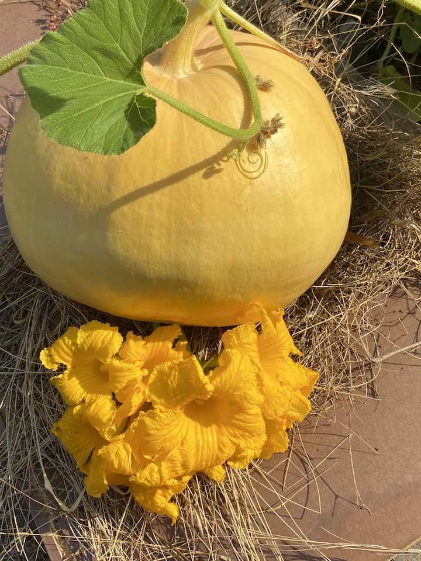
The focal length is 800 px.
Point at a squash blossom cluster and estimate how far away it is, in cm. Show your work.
Location: (173, 405)
Endpoints: (54, 426), (311, 388)
Size in pixels = sqrt((311 - 54)^2 + (426 - 388)^2) = 260 px
Real size: about 30.1 cm
Depth = focal length * real size / size in pixels = 800 * 30.1 / 260 = 92.6 cm
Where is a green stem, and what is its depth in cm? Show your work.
Location: (202, 117)
Endpoints: (144, 90), (251, 138)
Size in pixels = sqrt((251 - 144)^2 + (138 - 90)^2) = 117 px
Real size: about 11.7 cm
Depth = focal length * real size / size in pixels = 800 * 11.7 / 117 = 80.0 cm
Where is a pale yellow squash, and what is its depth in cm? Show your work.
Location: (188, 200)
Endpoints: (17, 242), (345, 160)
Size in pixels = sqrt((345 - 17)^2 + (242 - 160)^2) = 338 px
Real size: about 39.0 cm
Depth = focal length * real size / size in pixels = 800 * 39.0 / 338 = 92.3 cm
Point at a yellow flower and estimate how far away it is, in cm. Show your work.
Location: (201, 416)
Endpoints: (137, 474), (256, 374)
Size in pixels = sqrt((256 - 137)^2 + (474 - 374)^2) = 155 px
Real size: about 17.4 cm
Depth = focal length * real size / size in pixels = 800 * 17.4 / 155 = 89.8 cm
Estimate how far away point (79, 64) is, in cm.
80.6
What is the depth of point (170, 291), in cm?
94.2
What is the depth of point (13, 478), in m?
1.154
